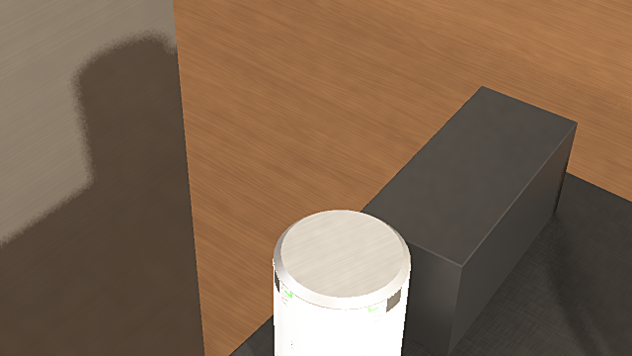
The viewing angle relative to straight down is 49°.
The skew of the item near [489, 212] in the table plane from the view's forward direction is 34°.
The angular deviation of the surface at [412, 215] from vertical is 90°.
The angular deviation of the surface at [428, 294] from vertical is 0°.
